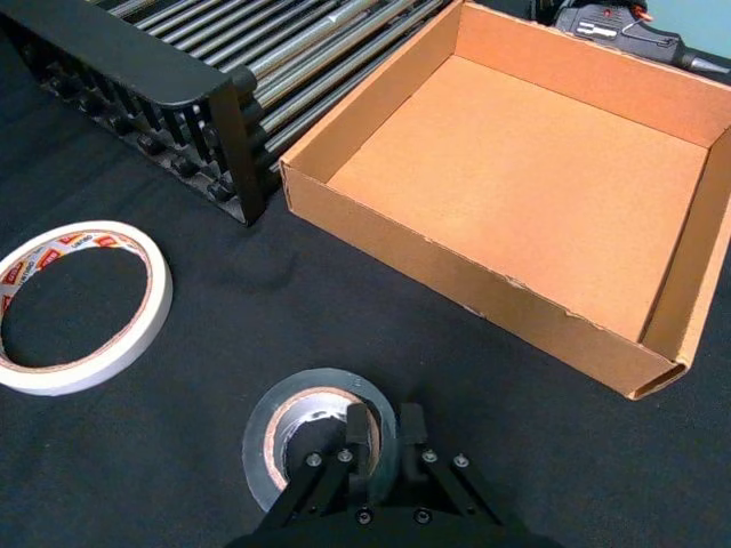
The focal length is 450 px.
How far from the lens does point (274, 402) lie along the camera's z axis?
0.603 feet

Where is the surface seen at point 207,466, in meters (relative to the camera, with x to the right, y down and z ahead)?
(-0.066, 0.076, 0.183)

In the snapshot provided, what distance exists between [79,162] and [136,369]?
0.16 metres

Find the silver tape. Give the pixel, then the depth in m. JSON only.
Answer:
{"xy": [321, 438], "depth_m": 0.187}

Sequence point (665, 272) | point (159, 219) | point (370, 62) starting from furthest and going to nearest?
point (370, 62)
point (159, 219)
point (665, 272)

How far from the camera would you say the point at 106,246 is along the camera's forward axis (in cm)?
24.5

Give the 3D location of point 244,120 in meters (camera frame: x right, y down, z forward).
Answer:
(-0.058, -0.075, 0.209)

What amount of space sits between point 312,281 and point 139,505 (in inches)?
4.79

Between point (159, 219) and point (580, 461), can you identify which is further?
point (159, 219)

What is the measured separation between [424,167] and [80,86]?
232 mm

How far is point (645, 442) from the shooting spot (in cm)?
19.0

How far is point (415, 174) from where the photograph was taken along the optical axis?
27.5 centimetres

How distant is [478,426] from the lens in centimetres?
19.3

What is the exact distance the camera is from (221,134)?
0.648 ft

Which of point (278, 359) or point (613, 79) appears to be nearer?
point (278, 359)

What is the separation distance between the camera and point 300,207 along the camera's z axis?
0.25 meters

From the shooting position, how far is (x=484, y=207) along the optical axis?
10.25 inches

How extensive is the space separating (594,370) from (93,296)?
0.25 metres
